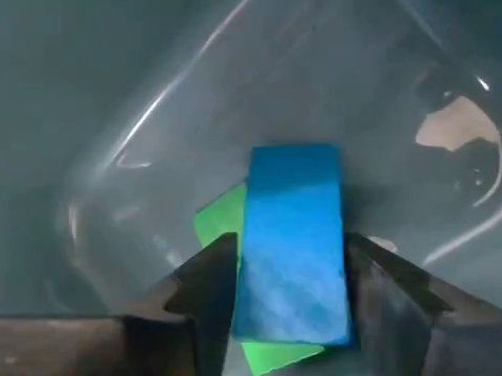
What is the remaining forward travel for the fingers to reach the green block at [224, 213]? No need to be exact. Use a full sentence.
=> Along where the gripper points, the separation between its tips and the green block at [224, 213] is 0.02 m.
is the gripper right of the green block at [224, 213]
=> yes
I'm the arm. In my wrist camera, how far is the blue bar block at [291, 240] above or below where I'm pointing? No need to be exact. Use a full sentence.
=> The vertical component of the blue bar block at [291, 240]'s offset from the gripper axis, in the wrist image, is 0.01 m up.
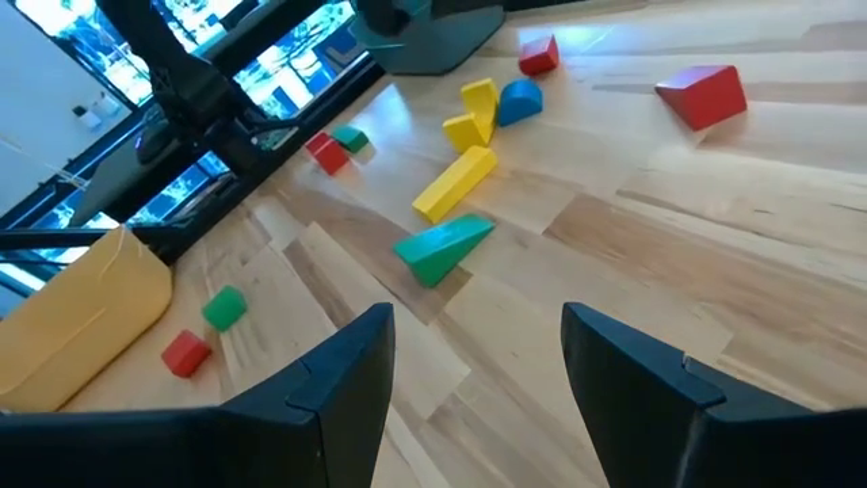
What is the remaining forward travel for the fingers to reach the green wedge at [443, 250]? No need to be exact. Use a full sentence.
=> Along where the gripper points, the separation between its tips and the green wedge at [443, 250] is 0.17 m.
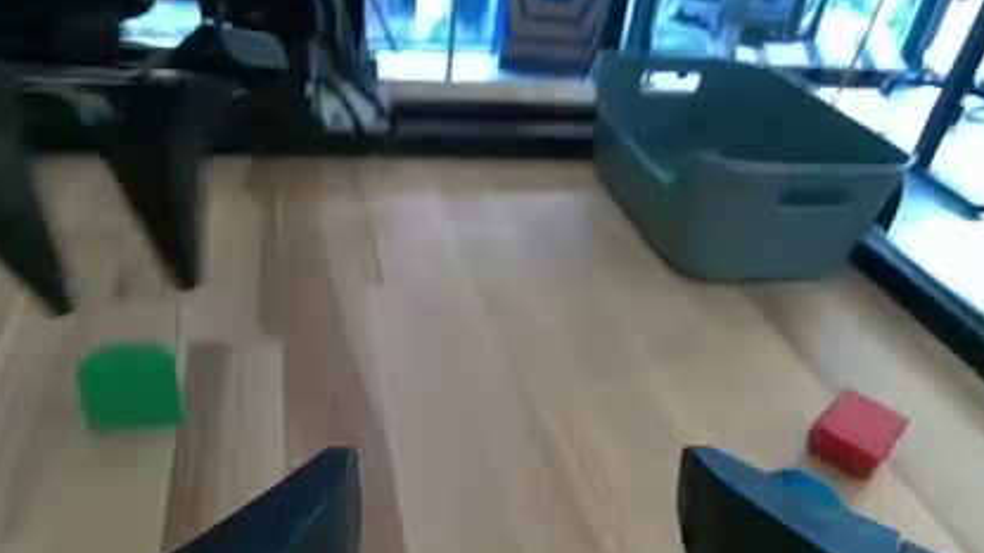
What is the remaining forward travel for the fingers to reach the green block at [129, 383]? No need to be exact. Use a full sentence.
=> Along where the gripper points, the separation between its tips and the green block at [129, 383] is 0.19 m.
